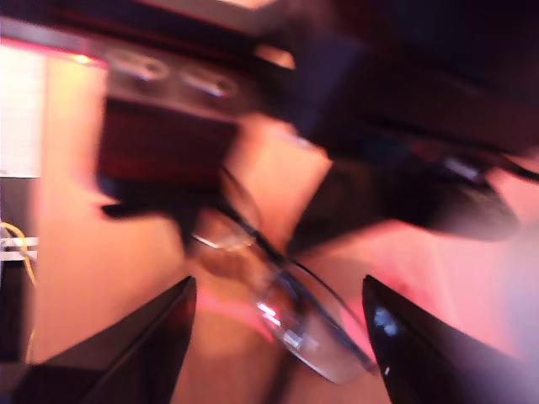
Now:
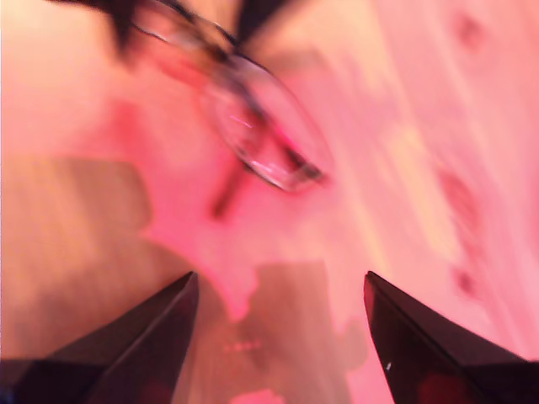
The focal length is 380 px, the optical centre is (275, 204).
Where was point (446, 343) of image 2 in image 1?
on the gripper
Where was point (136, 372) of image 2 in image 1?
on the gripper
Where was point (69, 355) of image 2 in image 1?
on the gripper
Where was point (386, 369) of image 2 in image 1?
on the gripper
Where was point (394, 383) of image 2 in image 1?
on the gripper
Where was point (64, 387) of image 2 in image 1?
on the gripper
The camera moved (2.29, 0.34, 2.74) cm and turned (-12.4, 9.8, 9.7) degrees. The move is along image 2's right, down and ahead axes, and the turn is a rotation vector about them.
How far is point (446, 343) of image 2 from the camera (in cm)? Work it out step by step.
Same point in image 1: it moves with the camera, so can't triangulate
Depth by eye ~ 8.5 cm
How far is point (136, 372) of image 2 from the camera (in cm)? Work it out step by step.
Same point in image 1: it moves with the camera, so can't triangulate
Depth by eye ~ 8.6 cm
